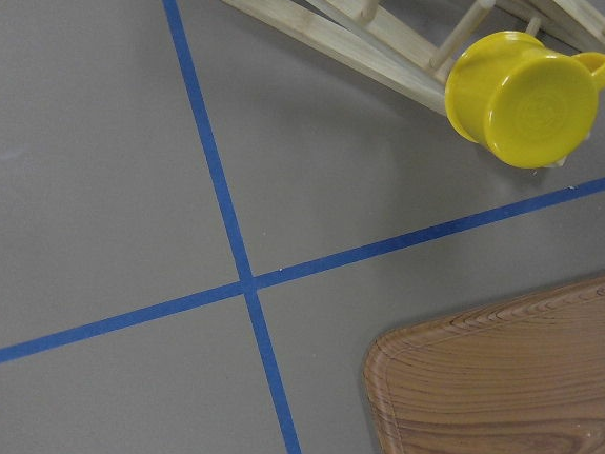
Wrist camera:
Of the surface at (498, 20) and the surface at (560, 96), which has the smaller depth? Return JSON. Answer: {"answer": "surface at (560, 96)"}
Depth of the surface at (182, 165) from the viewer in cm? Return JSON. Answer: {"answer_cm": 36.9}
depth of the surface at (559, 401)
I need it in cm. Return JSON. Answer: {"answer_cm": 35.5}
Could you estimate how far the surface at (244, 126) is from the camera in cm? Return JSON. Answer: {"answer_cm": 37.3}
